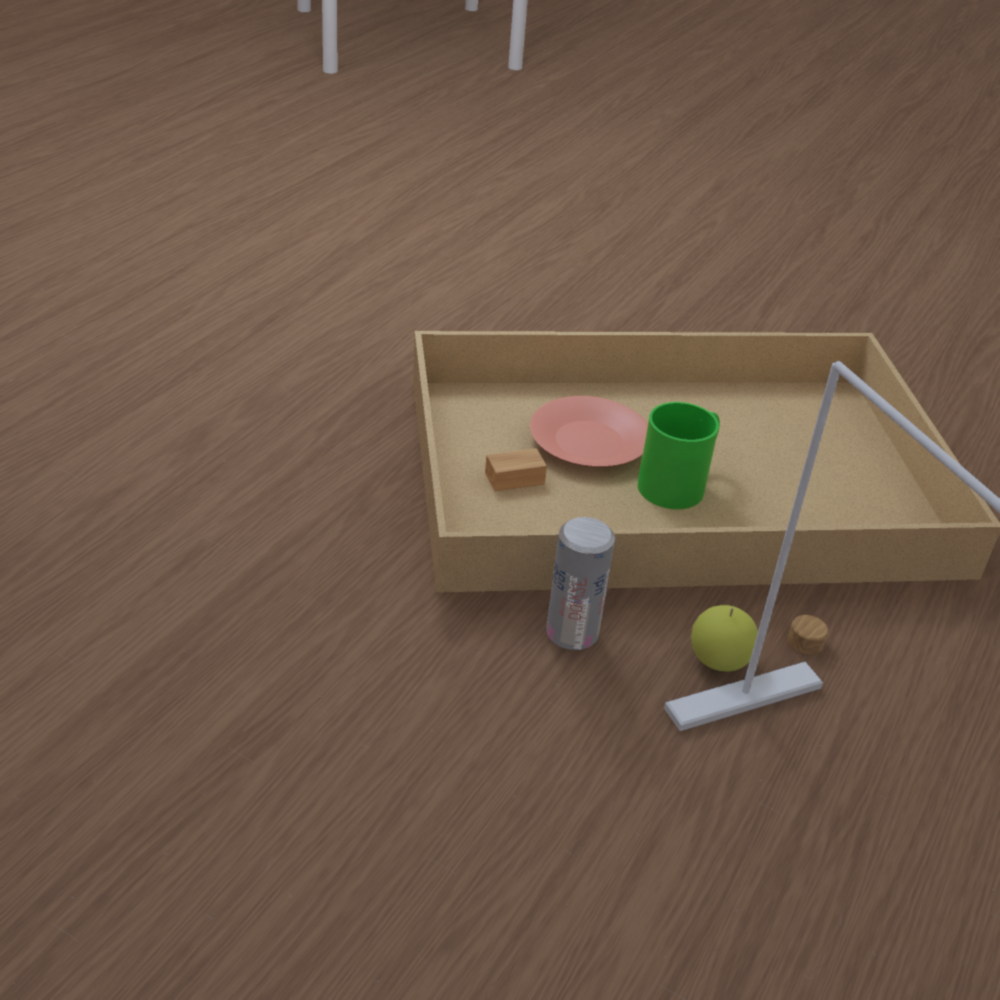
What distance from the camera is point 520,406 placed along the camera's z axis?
1.572 meters

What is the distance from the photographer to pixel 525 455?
1.443 metres

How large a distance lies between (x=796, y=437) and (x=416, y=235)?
0.704m

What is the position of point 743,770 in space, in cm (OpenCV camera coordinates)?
(22.1, 24.6, 113.5)

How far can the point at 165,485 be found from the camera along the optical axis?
140.0cm

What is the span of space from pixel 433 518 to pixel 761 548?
0.345 m

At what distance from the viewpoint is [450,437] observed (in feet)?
4.946

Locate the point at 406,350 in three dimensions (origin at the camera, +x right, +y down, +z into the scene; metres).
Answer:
(-0.125, -0.199, 1.663)

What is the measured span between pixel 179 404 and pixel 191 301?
0.254 m

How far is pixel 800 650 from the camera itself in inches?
49.56

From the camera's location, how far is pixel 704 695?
118.9 centimetres

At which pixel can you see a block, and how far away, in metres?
(515, 469), 1.420 metres

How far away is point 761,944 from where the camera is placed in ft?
3.264

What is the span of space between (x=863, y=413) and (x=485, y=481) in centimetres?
52.5

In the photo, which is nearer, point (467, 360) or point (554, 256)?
point (467, 360)

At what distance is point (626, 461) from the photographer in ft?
4.796

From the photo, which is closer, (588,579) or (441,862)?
(441,862)

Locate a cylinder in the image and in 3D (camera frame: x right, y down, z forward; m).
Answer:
[807, 634], at (0.308, 0.135, 1.250)

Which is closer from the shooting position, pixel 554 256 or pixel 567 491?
pixel 567 491
